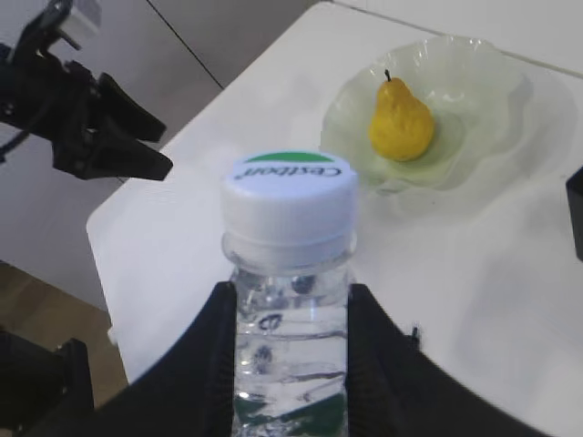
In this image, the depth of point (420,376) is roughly 75 millimetres.
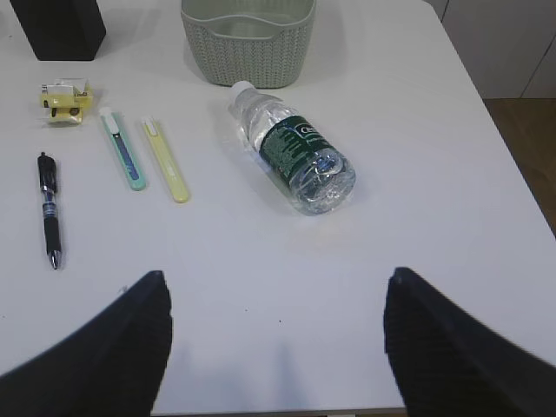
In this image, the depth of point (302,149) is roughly 389 millimetres.
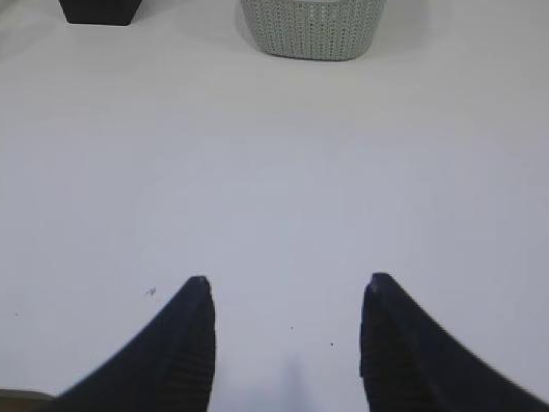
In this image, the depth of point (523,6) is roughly 556 millimetres.
